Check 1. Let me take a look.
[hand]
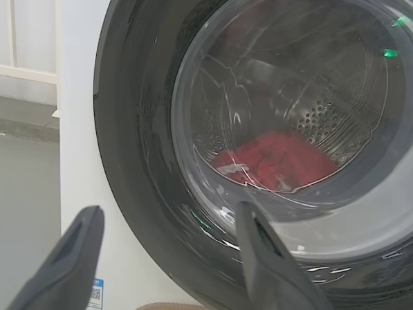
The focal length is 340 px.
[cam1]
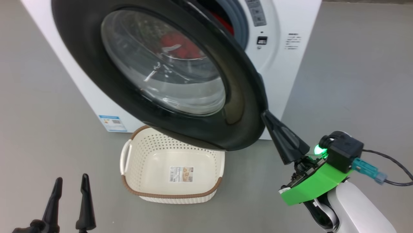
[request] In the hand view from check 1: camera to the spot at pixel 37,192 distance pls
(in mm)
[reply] 902 millimetres
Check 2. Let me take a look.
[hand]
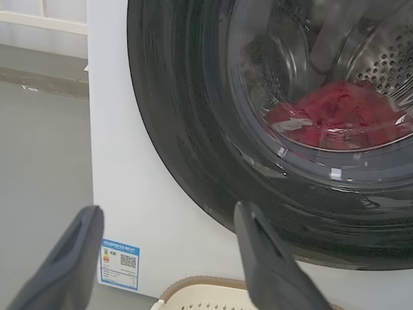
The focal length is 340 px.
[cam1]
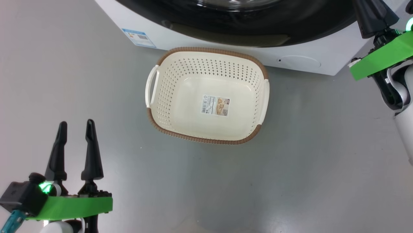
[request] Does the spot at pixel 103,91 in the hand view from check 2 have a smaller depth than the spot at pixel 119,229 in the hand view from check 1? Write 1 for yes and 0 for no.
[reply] 1
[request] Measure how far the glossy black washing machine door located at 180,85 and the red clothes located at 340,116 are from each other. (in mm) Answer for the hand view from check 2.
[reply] 227 millimetres
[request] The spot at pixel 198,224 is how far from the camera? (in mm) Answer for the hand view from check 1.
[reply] 443 millimetres
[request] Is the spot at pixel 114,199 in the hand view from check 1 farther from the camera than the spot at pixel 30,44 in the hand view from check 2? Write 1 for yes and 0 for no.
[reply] 0
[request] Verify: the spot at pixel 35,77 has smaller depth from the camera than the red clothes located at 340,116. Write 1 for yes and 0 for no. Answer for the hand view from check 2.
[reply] 0
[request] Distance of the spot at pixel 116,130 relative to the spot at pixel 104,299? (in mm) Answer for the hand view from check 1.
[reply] 313 millimetres
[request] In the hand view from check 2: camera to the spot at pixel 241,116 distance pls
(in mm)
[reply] 373 millimetres
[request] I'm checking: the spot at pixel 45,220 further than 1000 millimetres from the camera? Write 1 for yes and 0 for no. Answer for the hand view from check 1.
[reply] 0
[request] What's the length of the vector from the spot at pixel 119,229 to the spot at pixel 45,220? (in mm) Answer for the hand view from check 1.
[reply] 434 millimetres
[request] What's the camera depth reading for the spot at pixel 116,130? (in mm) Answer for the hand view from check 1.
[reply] 385 millimetres
